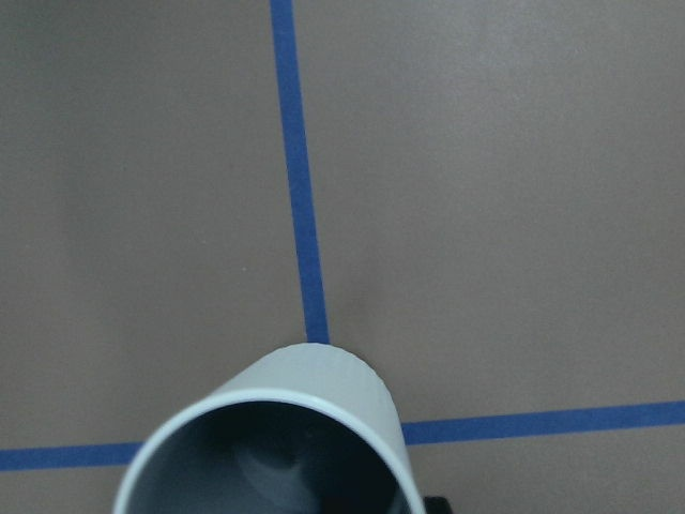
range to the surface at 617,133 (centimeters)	21.6
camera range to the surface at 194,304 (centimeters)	22.5
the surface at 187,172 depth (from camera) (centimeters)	22.6
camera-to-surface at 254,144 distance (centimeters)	22.4
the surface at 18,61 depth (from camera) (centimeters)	23.0
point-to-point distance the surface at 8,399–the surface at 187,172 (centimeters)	13.5
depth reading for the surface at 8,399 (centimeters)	23.0
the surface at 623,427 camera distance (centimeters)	21.5
